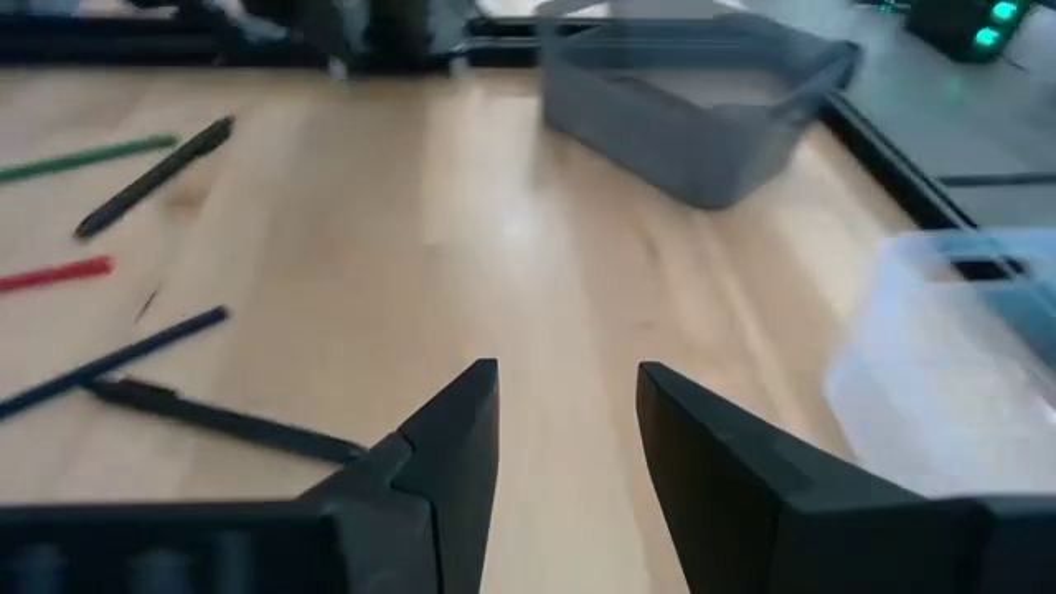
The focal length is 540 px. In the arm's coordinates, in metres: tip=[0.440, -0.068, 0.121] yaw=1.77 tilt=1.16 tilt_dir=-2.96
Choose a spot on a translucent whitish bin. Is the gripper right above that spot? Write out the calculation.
Translucent whitish bin: at (941, 372)
Going straight down, the gripper lands at: (540, 590)
Gap right in the picture ≈ 0.207 m
Gap up in the picture ≈ 0.100 m
Picture right, in the arm's axes = (cos(yaw), sin(yaw)) = (cos(1.77), sin(1.77)) = (-0.198, 0.980)
Picture up, in the arm's axes = (-sin(yaw), cos(yaw)) = (-0.980, -0.198)
Move = gap right × picture right + gap up × picture up = 0.207 × (-0.198, 0.980) + 0.100 × (-0.980, -0.198) = (-0.139, 0.183) m
Target = tip + move = (0.440, -0.068) + (-0.139, 0.183) = (0.301, 0.115) m
Length of the move = √((-0.139)² + 0.183²) = 0.230 m
Lined up (within 0.02 m)? 0.230 ≥ 0.02, so no
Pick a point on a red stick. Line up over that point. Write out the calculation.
Red stick: at (93, 266)
Going straight down, the gripper lands at: (540, 590)
Gap right in the picture ≈ -0.252 m
Gap up in the picture ≈ 0.160 m
Picture right, in the arm's axes = (cos(yaw), sin(yaw)) = (cos(1.77), sin(1.77)) = (-0.198, 0.980)
Picture up, in the arm's axes = (-sin(yaw), cos(yaw)) = (-0.980, -0.198)
Move = gap right × picture right + gap up × picture up = -0.252 × (-0.198, 0.980) + 0.160 × (-0.980, -0.198) = (-0.107, -0.279) m
Target = tip + move = (0.440, -0.068) + (-0.107, -0.279) = (0.333, -0.347) m
Length of the move = √((-0.107)² + (-0.279)²) = 0.299 m
Already lined up (within 0.02 m)? 0.299 ≥ 0.02, so no
